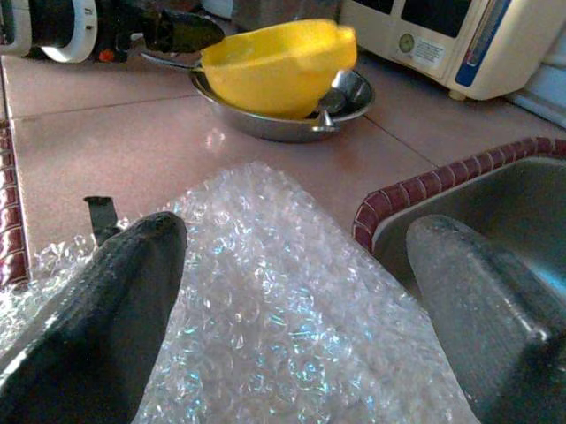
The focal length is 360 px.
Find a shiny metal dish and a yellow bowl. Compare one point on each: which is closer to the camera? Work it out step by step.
Shiny metal dish: pixel (348, 101), depth ≈ 33.0 cm
Yellow bowl: pixel (274, 71), depth ≈ 24.9 cm
Depths: 24.9 < 33.0
Closer to the camera: yellow bowl
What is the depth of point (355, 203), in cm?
24.5
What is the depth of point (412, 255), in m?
0.099
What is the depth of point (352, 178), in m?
0.266
